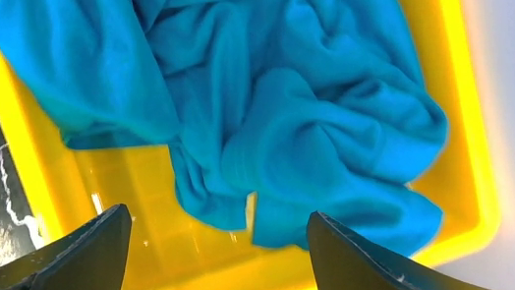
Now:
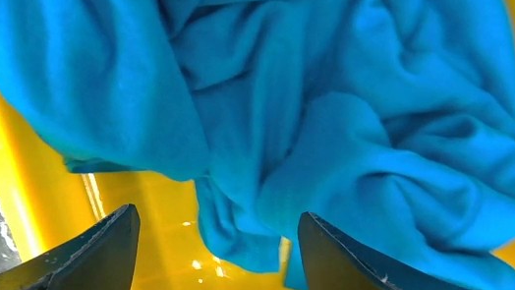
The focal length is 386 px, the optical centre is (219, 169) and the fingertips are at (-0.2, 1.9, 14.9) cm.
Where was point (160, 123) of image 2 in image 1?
[139, 90]
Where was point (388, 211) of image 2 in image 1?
[319, 151]
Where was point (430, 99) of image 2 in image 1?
[349, 70]
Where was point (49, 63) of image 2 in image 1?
[53, 45]
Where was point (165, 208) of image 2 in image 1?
[147, 181]
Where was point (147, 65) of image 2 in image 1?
[128, 44]
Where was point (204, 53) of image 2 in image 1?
[172, 44]
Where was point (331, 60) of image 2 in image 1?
[272, 48]
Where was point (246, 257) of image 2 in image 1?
[216, 216]
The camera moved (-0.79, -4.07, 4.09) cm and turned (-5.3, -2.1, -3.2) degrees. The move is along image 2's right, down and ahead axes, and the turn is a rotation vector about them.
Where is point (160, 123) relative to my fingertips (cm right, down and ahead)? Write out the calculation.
Same point in image 1: (139, 90)
Lens distortion: small
With the camera's turn undone = (139, 90) rotated by (5.3, 2.1, 3.2) degrees = (158, 49)
Shift in y = 49 - 123 = -74 px
Pixels from centre = 49 - 169 = -120 px
Depth = (focal length * move down - pixels from centre * move ahead) / shift = (386 * (-4.07) - (-120) * 4.09) / (-74) = (-1571.02 - (-490.8)) / (-74) = -1080.22 / (-74) = 14.6 cm
Right of the camera = (x - centre x) * depth / focal length = (160 - 219) * 14.6 / 386 = -2.2 cm
Down from the camera = (y - centre y) * depth / focal length = (123 - 169) * 14.6 / 386 = -1.7 cm
From the fingertips = (right, down, depth) - fingertips = (-2.2, -1.7, 14.6) - (-0.2, 1.9, 14.9) = (-2.0, -3.6, -0.3) cm
If I closed now, would that point be between the fingertips? no
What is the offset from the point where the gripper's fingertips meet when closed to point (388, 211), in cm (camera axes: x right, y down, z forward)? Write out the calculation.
Same point in image 1: (319, 151)
Lens distortion: small
With the camera's turn undone = (319, 151) rotated by (5.3, 2.1, 3.2) degrees = (337, 121)
Shift in y = 121 - 211 = -90 px
Pixels from centre = 121 - 169 = -48 px
Depth = (focal length * move down - pixels from centre * move ahead) / shift = (386 * (-4.07) - (-48) * 4.09) / (-90) = (-1571.02 - (-196.32)) / (-90) = -1374.7 / (-90) = 15.3 cm
Right of the camera = (x - centre x) * depth / focal length = (388 - 219) * 15.3 / 386 = 6.7 cm
Down from the camera = (y - centre y) * depth / focal length = (211 - 169) * 15.3 / 386 = 1.7 cm
From the fingertips = (right, down, depth) - fingertips = (6.7, 1.7, 15.3) - (-0.2, 1.9, 14.9) = (6.9, -0.2, 0.4) cm
If I closed now, would that point be between the fingertips? no
